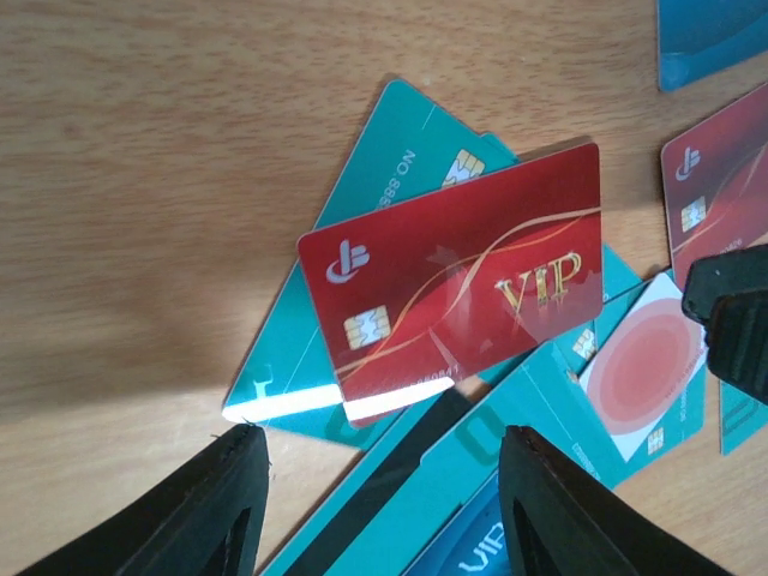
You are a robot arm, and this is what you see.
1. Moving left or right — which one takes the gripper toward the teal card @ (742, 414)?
Right
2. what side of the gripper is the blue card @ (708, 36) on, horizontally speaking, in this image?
Right
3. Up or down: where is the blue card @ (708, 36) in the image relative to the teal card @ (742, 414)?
Up
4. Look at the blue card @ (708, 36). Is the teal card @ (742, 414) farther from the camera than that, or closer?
Farther
